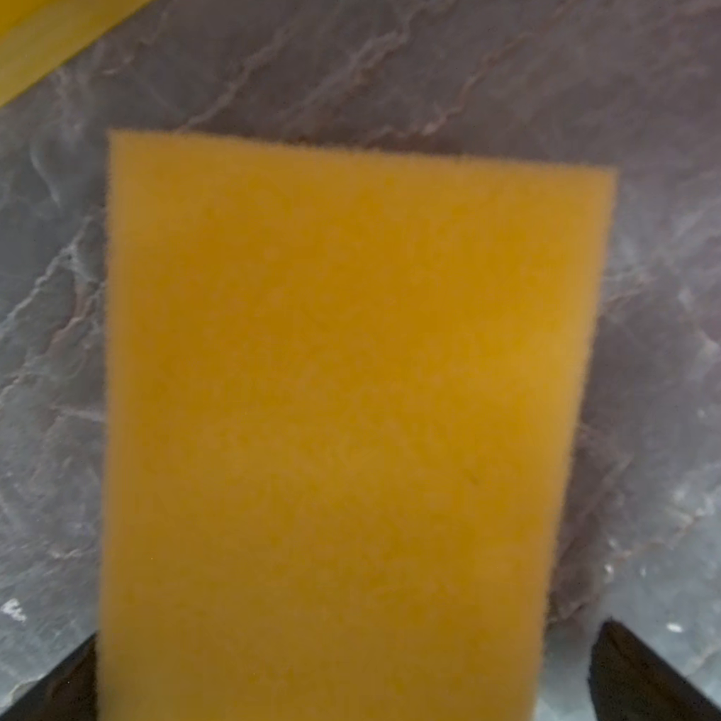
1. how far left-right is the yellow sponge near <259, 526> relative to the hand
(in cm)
1.5 centimetres left
